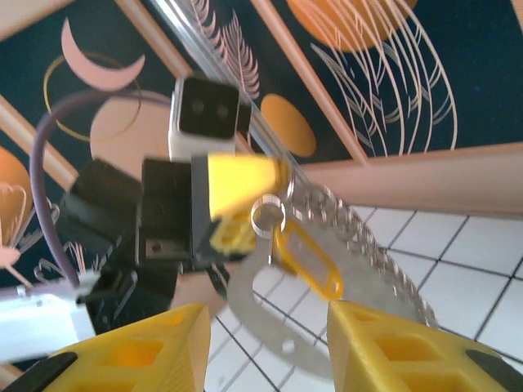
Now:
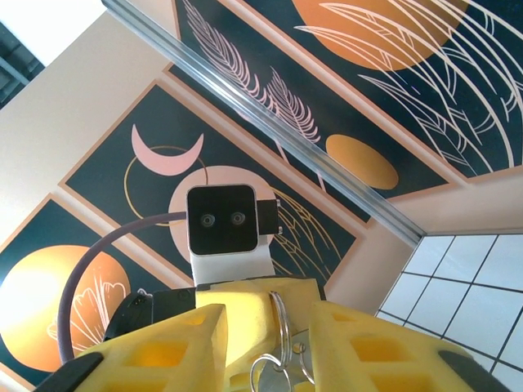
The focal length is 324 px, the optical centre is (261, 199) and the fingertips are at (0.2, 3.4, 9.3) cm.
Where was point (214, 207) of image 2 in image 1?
[205, 96]
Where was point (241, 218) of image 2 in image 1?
[224, 112]
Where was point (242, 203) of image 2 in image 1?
[228, 100]
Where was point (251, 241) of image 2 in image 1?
[227, 132]
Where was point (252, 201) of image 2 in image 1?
[236, 100]
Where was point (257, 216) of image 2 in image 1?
[238, 113]
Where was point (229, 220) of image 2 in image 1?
[215, 110]
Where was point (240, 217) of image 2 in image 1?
[224, 111]
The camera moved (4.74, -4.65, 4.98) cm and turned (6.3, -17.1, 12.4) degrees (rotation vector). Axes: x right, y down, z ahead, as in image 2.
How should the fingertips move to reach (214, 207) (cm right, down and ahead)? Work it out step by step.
Same point in image 1: (205, 96)
Lens distortion: small
Without the rotation = (205, 96) rotated by (-6.3, 17.1, -12.4) degrees = (286, 139)
Disparity in x = 286 - 214 = 72 px
Pixels from centre = 286 - 261 = 25 px
Depth = (focal length × move right - pixels from centre × move ahead) / disparity = (324 × 4.74 - 25 × 4.98) / 72 = (1535.76 - 124.5) / 72 = 1411.26 / 72 = 19.6 cm
Right of the camera = (x - centre x) × depth / focal length = (214 - 261) × 19.6 / 324 = -2.8 cm
Down from the camera = (y - centre y) × depth / focal length = (207 - 199) × 19.6 / 324 = 0.5 cm
From the fingertips = (right, down, depth) - fingertips = (-2.8, 0.5, 19.6) - (0.2, 3.4, 9.3) = (-3.0, -2.9, 10.3) cm
Between the fingers? no
